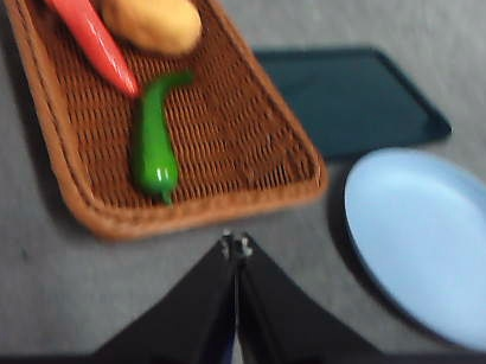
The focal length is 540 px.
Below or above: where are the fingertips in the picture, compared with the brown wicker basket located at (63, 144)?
below
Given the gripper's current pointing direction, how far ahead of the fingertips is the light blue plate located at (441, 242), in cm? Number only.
31.0
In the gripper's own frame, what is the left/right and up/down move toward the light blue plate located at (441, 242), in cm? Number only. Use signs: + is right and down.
18.5, 18.3
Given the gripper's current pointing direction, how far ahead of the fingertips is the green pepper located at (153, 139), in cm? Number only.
25.7
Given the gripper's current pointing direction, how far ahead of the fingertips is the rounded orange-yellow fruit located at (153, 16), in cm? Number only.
35.8
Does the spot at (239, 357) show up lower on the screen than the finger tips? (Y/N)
Y
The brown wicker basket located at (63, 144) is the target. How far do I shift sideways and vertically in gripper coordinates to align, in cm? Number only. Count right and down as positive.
-10.9, 4.7
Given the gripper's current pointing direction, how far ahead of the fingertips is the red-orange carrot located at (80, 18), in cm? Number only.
32.9
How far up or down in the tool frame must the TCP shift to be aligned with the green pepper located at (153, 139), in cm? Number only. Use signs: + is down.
6.4
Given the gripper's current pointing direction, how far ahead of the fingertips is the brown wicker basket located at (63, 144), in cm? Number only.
20.1
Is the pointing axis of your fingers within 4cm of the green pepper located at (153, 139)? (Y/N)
N
